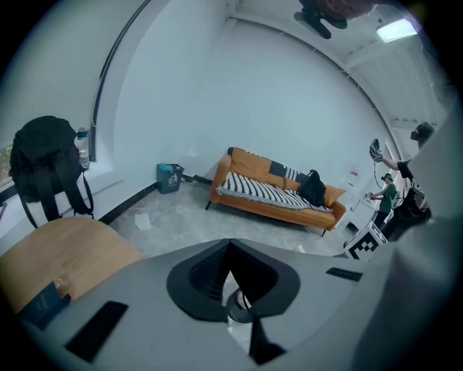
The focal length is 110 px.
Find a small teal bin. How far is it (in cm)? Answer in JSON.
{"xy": [168, 177], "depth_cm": 101.9}
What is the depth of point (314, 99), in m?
1.072
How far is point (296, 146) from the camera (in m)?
1.341
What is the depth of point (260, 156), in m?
1.417
